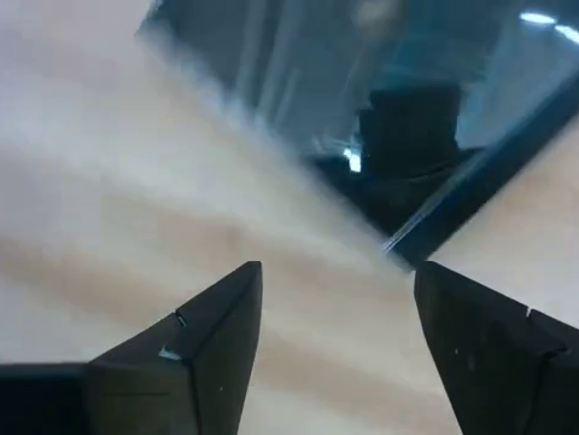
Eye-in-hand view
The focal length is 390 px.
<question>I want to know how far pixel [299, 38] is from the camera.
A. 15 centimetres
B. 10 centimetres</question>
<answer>A</answer>
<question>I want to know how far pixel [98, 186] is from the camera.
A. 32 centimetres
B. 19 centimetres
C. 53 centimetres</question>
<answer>B</answer>
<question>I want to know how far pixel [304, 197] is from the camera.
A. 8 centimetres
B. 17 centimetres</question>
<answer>B</answer>
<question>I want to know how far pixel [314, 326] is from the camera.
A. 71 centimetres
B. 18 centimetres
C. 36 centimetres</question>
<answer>B</answer>
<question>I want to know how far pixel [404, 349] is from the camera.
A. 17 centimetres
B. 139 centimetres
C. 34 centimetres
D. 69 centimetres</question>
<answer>A</answer>
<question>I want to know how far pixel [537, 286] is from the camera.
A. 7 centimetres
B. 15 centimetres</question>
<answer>B</answer>
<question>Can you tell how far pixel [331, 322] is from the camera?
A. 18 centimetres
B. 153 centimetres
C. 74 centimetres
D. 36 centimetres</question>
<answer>A</answer>
